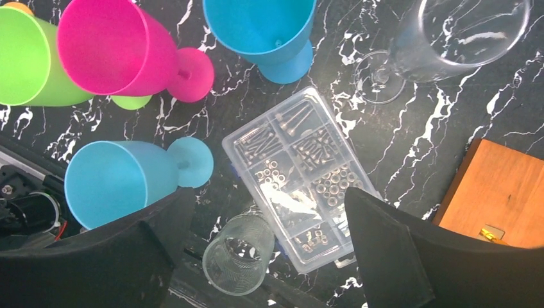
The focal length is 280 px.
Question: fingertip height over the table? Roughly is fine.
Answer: The drop is 23 centimetres.

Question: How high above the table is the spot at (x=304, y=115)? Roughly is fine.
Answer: Its height is 4 centimetres.

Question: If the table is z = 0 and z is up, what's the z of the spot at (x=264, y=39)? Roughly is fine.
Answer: It's 6 centimetres up.

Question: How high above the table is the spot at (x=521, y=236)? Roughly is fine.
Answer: Its height is 2 centimetres.

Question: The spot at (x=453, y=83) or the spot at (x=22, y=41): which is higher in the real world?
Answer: It's the spot at (x=22, y=41).

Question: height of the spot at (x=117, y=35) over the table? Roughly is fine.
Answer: Its height is 12 centimetres.

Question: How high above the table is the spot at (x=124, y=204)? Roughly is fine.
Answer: It's 13 centimetres up.

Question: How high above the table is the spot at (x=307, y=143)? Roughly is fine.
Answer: Its height is 4 centimetres.

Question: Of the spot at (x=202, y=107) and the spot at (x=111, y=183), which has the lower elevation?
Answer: It's the spot at (x=202, y=107).

